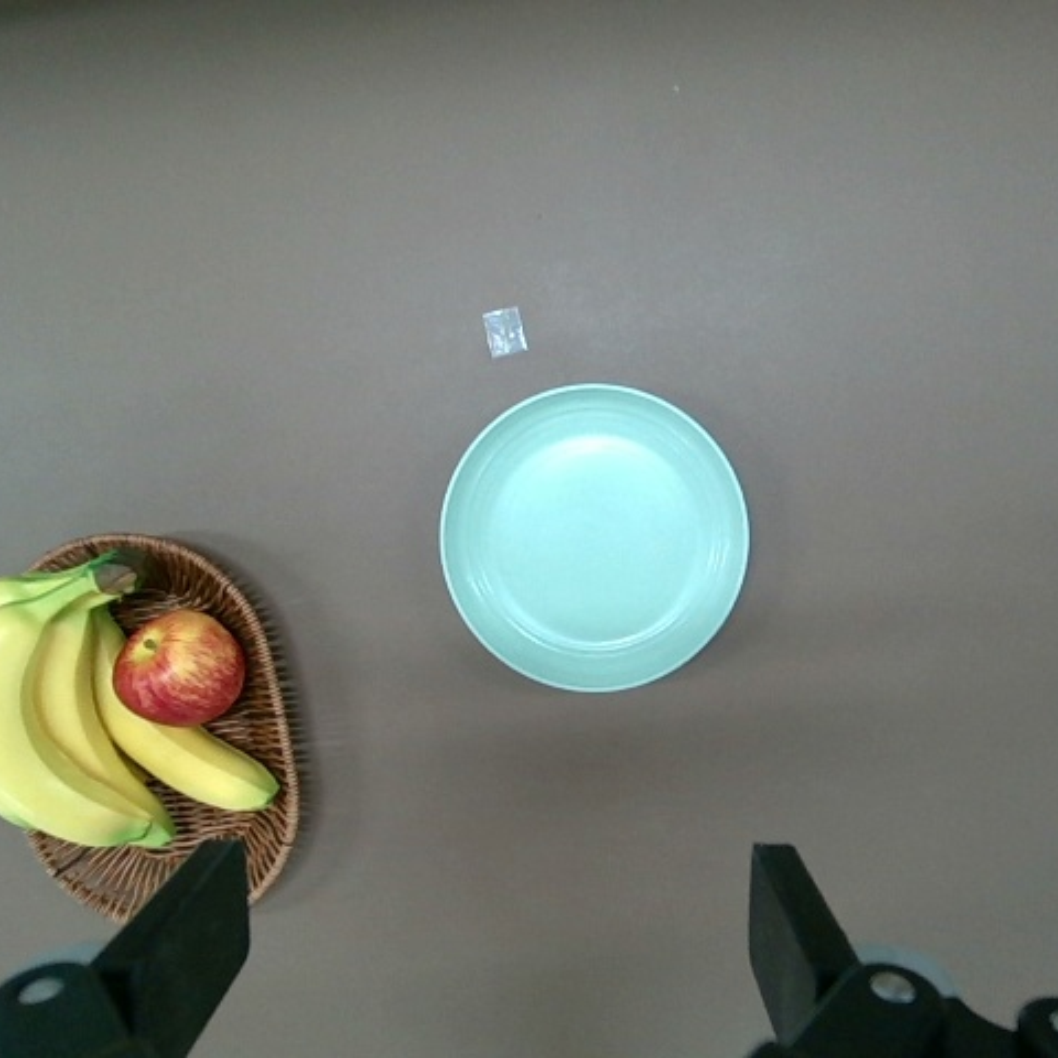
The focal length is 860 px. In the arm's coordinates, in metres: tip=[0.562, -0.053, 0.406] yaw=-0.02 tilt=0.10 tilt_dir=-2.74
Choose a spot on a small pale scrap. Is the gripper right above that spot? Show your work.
Small pale scrap: at (501, 325)
Where the gripper would land: (596, 553)
Error right in the picture ≈ -0.061 m
Error up in the picture ≈ 0.150 m
Picture right, in the arm's axes = (cos(yaw), sin(yaw)) = (cos(-0.02), sin(-0.02)) = (1.000, -0.020)
Picture up, in the arm's axes = (-sin(yaw), cos(yaw)) = (0.020, 1.000)
Move = error right × picture right + error up × picture up = -0.061 × (1.000, -0.020) + 0.150 × (0.020, 1.000) = (-0.058, 0.151) m
New position = tip + move = (0.562, -0.053) + (-0.058, 0.151) = (0.504, 0.098) m
Length of the move = √((-0.058)² + 0.151²) = 0.162 m
Lined up (within 0.02 m)? 0.162 ≥ 0.02, so no
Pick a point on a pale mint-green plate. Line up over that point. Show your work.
Pale mint-green plate: at (596, 523)
Where the gripper would land: (596, 553)
Error right in the picture ≈ 0.001 m
Error up in the picture ≈ 0.019 m
Picture right, in the arm's axes = (cos(yaw), sin(yaw)) = (cos(-0.02), sin(-0.02)) = (1.000, -0.020)
Picture up, in the arm's axes = (-sin(yaw), cos(yaw)) = (0.020, 1.000)
Move = error right × picture right + error up × picture up = 0.001 × (1.000, -0.020) + 0.019 × (0.020, 1.000) = (0.001, 0.019) m
New position = tip + move = (0.562, -0.053) + (0.001, 0.019) = (0.563, -0.034) m
Length of the move = √(0.001² + 0.019²) = 0.019 m
Already lined up (within 0.02 m)? 0.019 < 0.02, so yes
